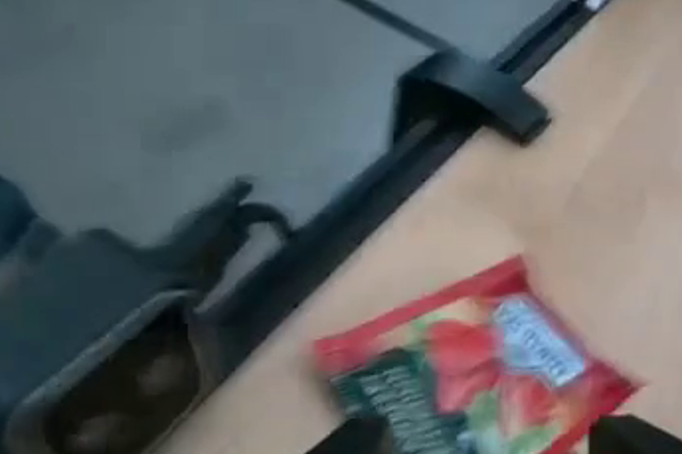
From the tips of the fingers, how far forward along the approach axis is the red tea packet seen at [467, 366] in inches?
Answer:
Approx. 2.9 inches.
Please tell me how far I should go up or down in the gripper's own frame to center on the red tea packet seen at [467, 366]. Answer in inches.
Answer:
0.9 inches down.
